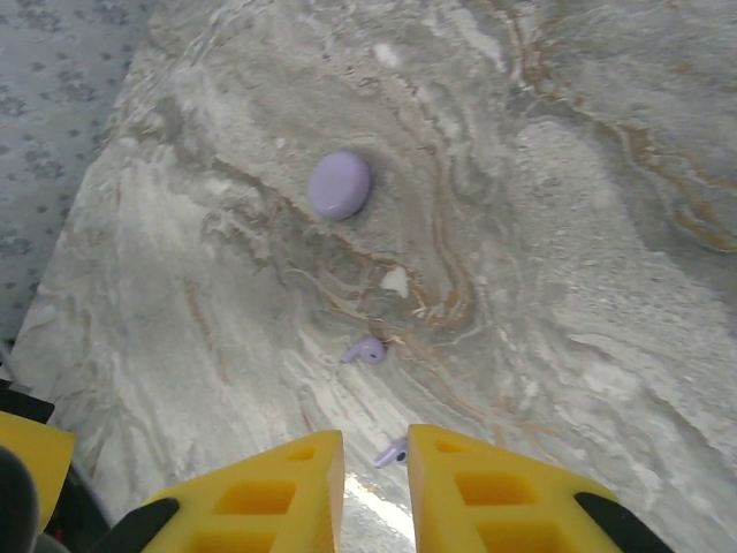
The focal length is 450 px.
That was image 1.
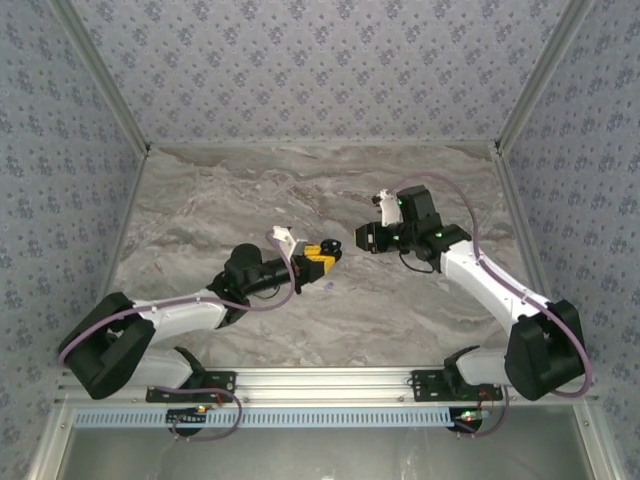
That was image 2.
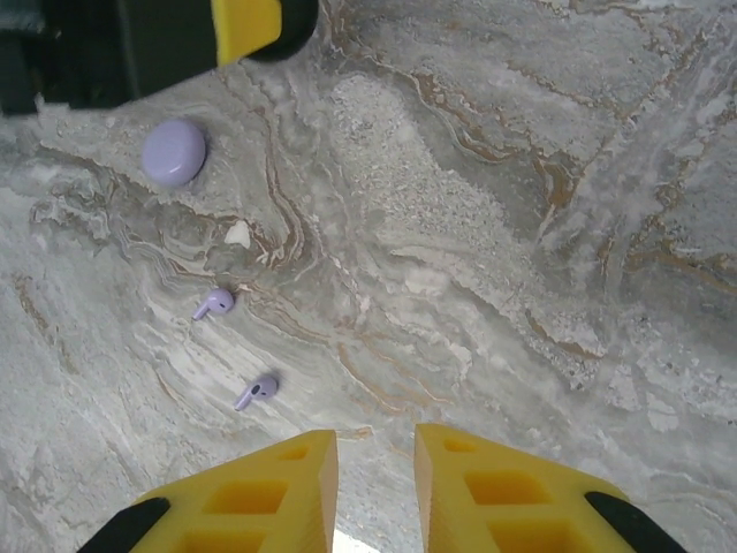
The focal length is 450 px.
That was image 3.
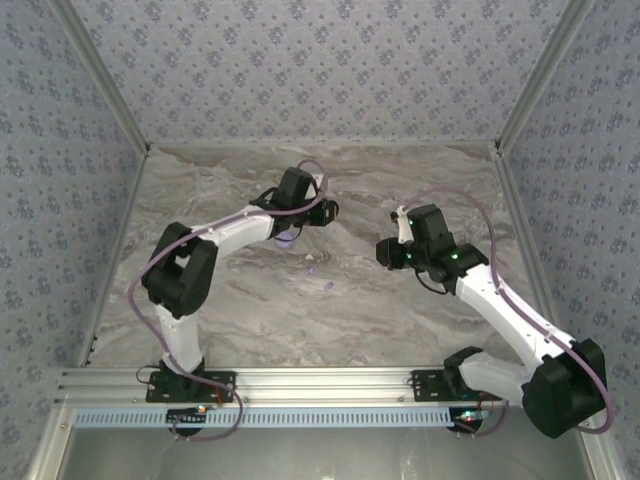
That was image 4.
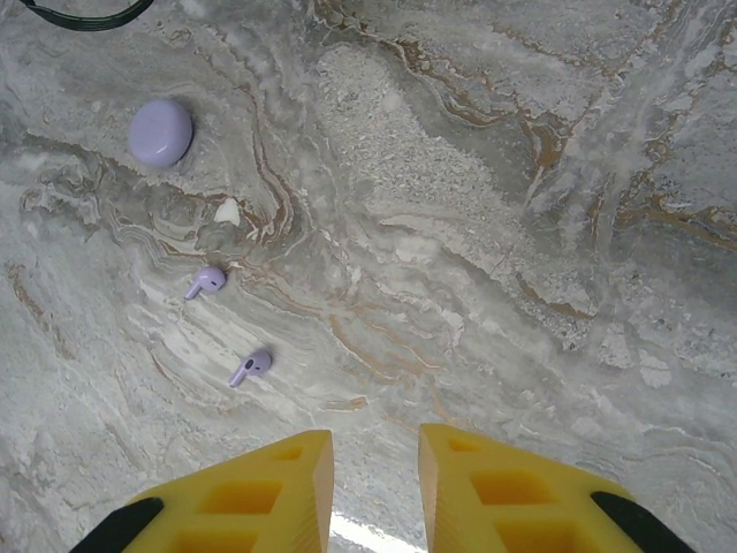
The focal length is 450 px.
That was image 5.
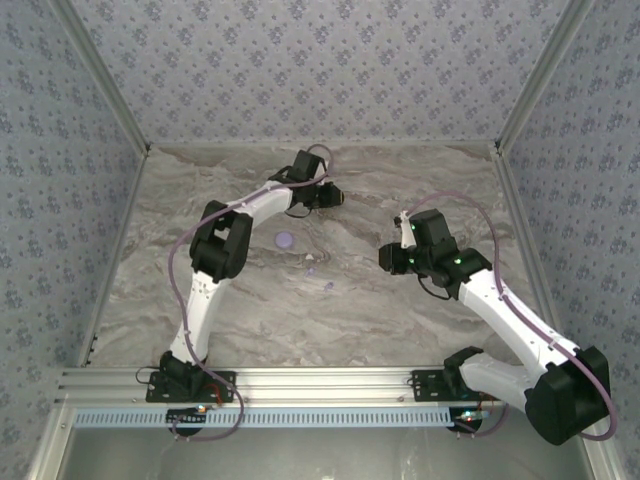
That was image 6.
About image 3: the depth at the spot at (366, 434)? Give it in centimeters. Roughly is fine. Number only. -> 24
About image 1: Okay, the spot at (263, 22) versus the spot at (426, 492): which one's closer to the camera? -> spot at (426, 492)
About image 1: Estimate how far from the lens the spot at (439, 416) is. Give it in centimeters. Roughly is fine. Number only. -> 25
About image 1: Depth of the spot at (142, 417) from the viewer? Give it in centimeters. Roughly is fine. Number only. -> 41
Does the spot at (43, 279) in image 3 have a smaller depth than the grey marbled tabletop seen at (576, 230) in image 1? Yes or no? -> No
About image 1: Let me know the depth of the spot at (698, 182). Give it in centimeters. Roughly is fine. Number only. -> 21
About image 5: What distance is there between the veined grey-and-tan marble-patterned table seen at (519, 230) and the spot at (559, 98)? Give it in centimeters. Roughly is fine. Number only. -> 7
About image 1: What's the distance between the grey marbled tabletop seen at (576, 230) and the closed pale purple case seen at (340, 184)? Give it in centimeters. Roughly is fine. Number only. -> 15
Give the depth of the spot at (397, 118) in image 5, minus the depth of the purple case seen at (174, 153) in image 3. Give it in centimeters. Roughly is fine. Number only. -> -5
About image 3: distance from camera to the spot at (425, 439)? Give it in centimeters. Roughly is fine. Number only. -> 8
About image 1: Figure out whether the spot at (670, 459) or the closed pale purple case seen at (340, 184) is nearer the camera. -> spot at (670, 459)
